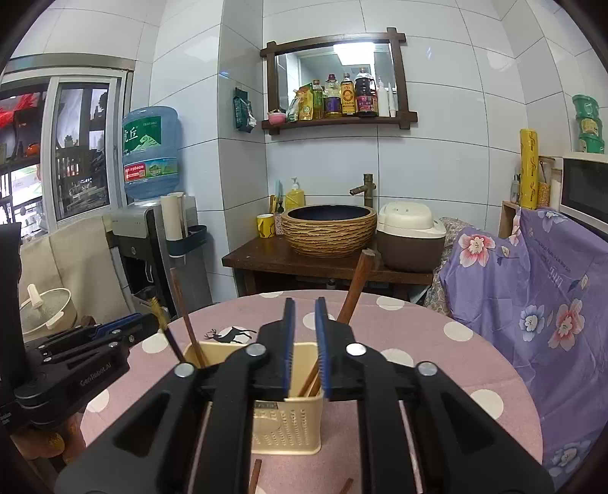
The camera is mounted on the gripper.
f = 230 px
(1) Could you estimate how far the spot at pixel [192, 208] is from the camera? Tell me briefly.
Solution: The distance between the lens and the spot at pixel [192, 208] is 36.7 inches.
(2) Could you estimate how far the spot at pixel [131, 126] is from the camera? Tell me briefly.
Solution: The distance between the lens and the spot at pixel [131, 126] is 25.1 inches.
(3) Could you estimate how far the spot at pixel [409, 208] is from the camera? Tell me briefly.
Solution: The distance between the lens and the spot at pixel [409, 208] is 28.0 inches.
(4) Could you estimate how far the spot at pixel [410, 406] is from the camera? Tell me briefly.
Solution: The distance between the lens and the spot at pixel [410, 406] is 2.2 inches.
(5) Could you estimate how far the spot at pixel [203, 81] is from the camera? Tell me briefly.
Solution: The distance between the lens and the spot at pixel [203, 81] is 29.5 inches.
